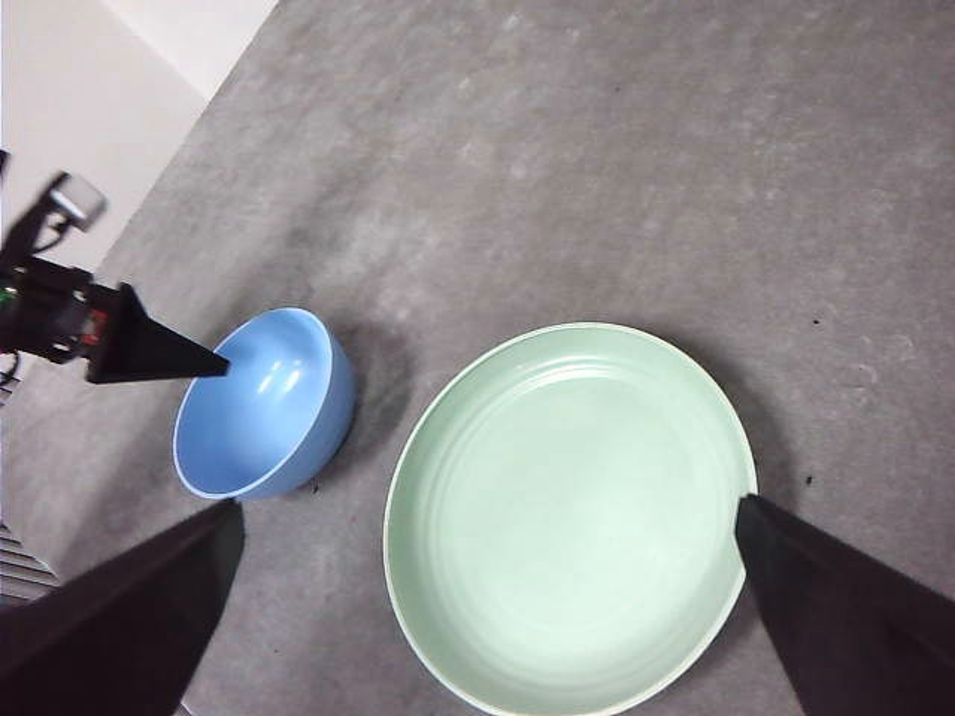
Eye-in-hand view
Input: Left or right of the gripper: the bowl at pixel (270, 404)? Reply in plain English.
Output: With respect to the fingers, the bowl at pixel (270, 404) is located on the left.
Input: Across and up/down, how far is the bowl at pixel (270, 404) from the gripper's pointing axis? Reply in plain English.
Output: The sideways and vertical offset from the gripper's axis to the bowl at pixel (270, 404) is 16.2 centimeters left and 14.2 centimeters down.
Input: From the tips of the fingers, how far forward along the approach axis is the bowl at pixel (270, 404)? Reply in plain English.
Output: The approach depth from the fingertips to the bowl at pixel (270, 404) is about 34.8 centimeters.
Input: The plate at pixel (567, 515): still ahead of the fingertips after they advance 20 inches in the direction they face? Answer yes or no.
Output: No.
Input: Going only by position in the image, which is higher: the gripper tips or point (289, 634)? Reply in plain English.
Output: In the image, the gripper tips appear higher than point (289, 634).
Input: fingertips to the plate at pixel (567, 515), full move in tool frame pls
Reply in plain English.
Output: In the end effector's own frame, reaching the plate at pixel (567, 515) takes a move of 4.0 centimeters right, 13.3 centimeters down and 19.3 centimeters forward.
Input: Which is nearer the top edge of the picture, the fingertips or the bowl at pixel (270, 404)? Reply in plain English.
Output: The bowl at pixel (270, 404) is nearer the top of the picture than the fingertips.
